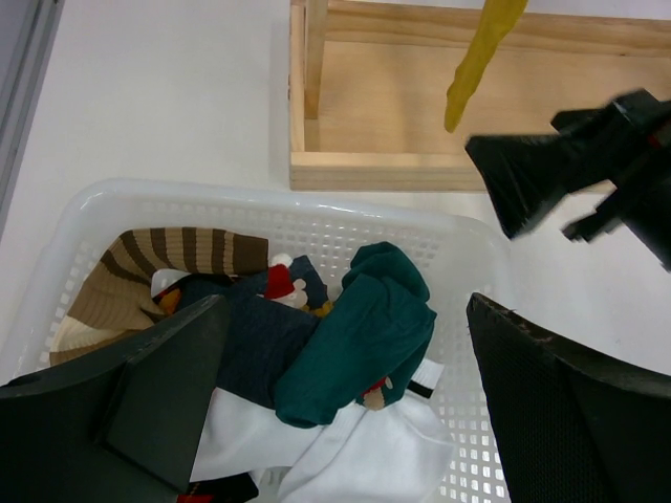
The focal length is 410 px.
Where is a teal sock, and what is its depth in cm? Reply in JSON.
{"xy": [373, 337], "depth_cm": 32.3}
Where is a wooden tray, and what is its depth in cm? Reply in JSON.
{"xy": [373, 65], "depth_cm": 52.0}
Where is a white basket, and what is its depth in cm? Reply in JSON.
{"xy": [459, 256], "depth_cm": 35.2}
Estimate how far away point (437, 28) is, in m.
0.52
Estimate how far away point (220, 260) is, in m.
0.35
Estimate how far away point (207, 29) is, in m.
0.52
